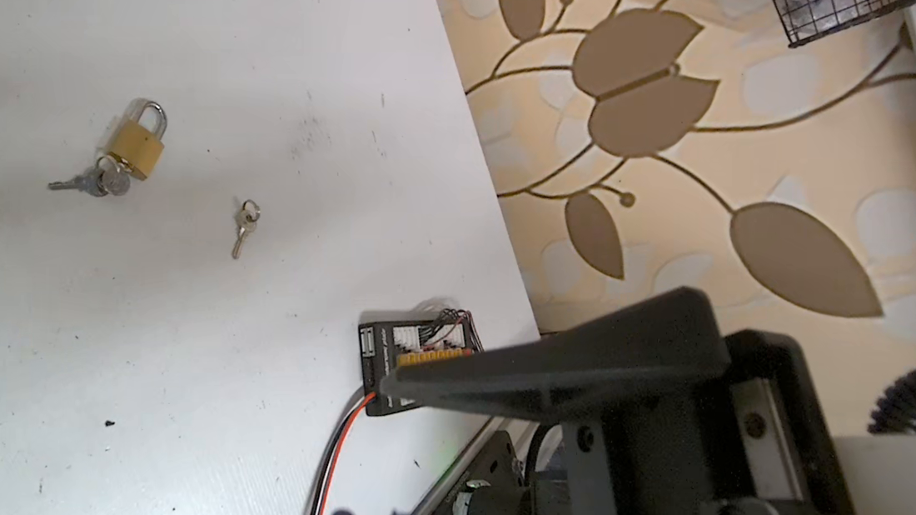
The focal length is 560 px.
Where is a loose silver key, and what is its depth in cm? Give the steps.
Position in the image: (243, 226)
Endpoints: (233, 258), (252, 200)
Apparent size = sqrt((252 - 233)^2 + (258 - 200)^2) = 61 px
Actual size: about 4.1 cm
Depth = focal length * actual size / apparent size = 560 * 4.1 / 61 = 37.6 cm
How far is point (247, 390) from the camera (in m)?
0.357
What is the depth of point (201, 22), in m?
0.391
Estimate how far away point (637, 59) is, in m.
0.622
